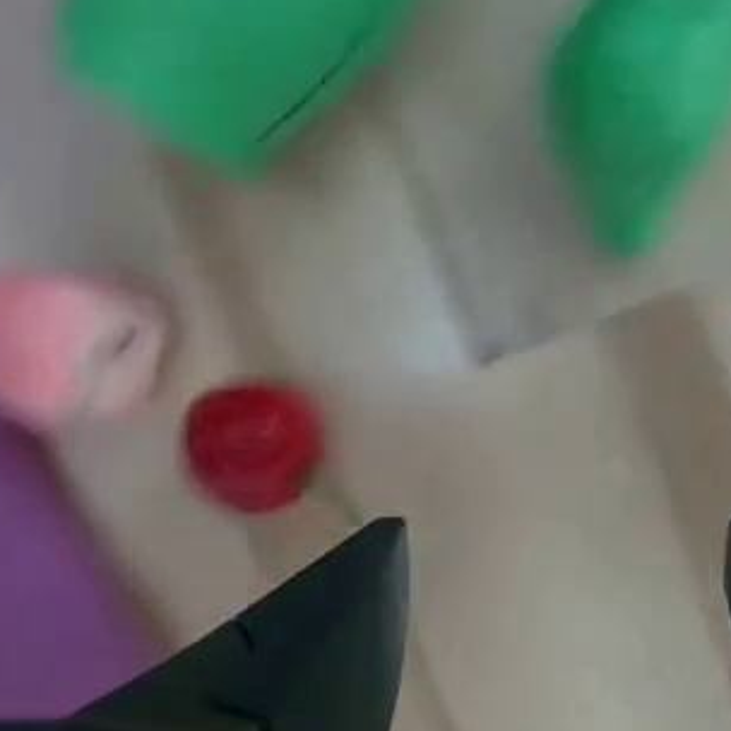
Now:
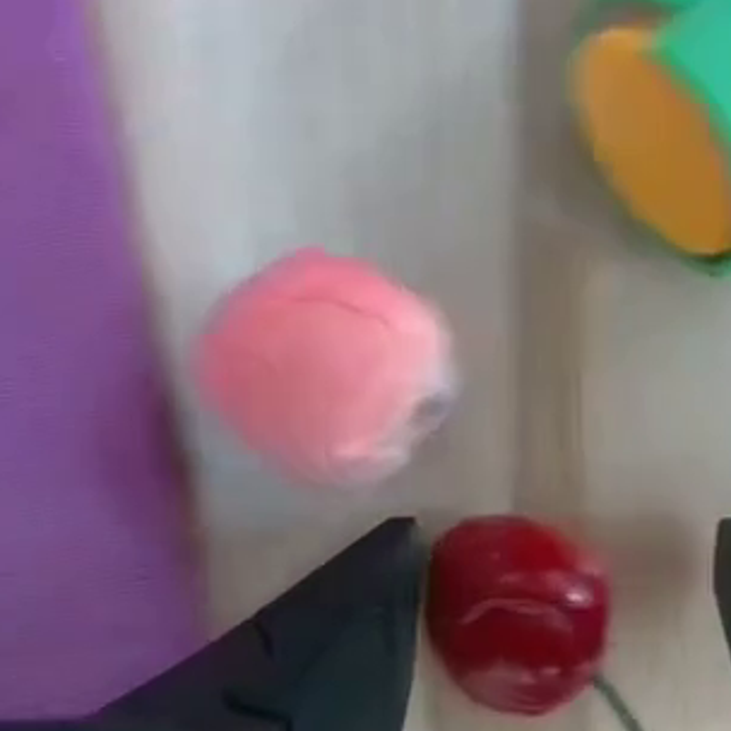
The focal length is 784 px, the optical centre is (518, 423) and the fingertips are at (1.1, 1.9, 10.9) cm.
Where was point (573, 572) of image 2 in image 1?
[268, 418]
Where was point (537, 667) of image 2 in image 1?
[251, 477]
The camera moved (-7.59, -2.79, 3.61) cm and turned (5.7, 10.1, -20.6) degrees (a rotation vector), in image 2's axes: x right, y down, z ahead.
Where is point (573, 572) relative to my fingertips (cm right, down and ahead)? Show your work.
Match in image 1: (268, 418)
Lens distortion: small
Corrected for the turn = (268, 418) rotated by (-5.7, -10.1, 20.6) degrees = (114, 377)
Disparity in x = 114 - 573 = -459 px
Pixels from centre = 114 - 518 = -404 px
Depth = (focal length · move right - pixels from centre · move ahead) / disparity = (784 · (-7.59) - (-404) · 3.61) / (-459) = (-5950.56 - (-1458.44)) / (-459) = -4492.12 / (-459) = 9.8 cm
Right of the camera = (x - centre x) · depth / focal length = (573 - 518) · 9.8 / 784 = 0.7 cm
Down from the camera = (y - centre y) · depth / focal length = (572 - 423) · 9.8 / 784 = 1.9 cm
From the fingertips = (right, down, depth) - fingertips = (0.7, 1.9, 9.8) - (1.1, 1.9, 10.9) = (-0.4, 0.0, -1.1) cm
Between the fingers? yes
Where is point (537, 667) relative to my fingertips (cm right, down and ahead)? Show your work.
Match in image 1: (251, 477)
Lens distortion: small
Corrected for the turn = (251, 477) rotated by (-5.7, -10.1, 20.6) degrees = (69, 430)
Disparity in x = 69 - 537 = -468 px
Pixels from centre = 69 - 518 = -449 px
Depth = (focal length · move right - pixels from centre · move ahead) / disparity = (784 · (-7.59) - (-449) · 3.61) / (-468) = (-5950.56 - (-1620.89)) / (-468) = -4329.67 / (-468) = 9.3 cm
Right of the camera = (x - centre x) · depth / focal length = (537 - 518) · 9.3 / 784 = 0.2 cm
Down from the camera = (y - centre y) · depth / focal length = (667 - 423) · 9.3 / 784 = 2.9 cm
From the fingertips = (right, down, depth) - fingertips = (0.2, 2.9, 9.3) - (1.1, 1.9, 10.9) = (-0.9, 1.0, -1.6) cm
Between the fingers? yes
